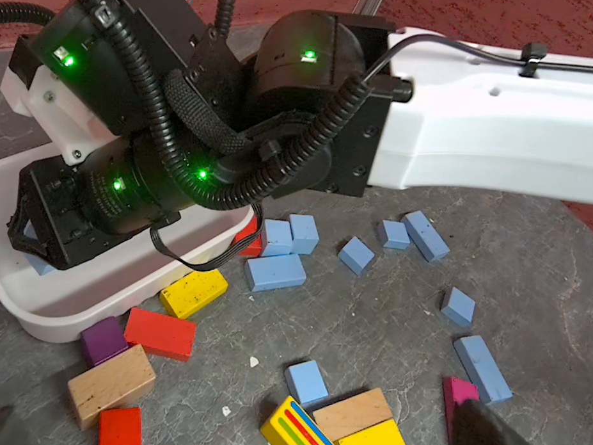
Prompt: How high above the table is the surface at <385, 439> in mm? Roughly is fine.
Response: It's 15 millimetres up.

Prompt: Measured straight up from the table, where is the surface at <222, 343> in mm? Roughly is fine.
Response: It's 0 millimetres up.

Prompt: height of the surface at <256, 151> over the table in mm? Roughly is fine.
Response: Its height is 249 millimetres.

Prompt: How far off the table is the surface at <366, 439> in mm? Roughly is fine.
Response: Its height is 15 millimetres.

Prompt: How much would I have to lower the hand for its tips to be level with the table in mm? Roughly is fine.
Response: The drop is 284 millimetres.

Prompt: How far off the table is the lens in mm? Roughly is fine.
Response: The camera is at 385 millimetres.

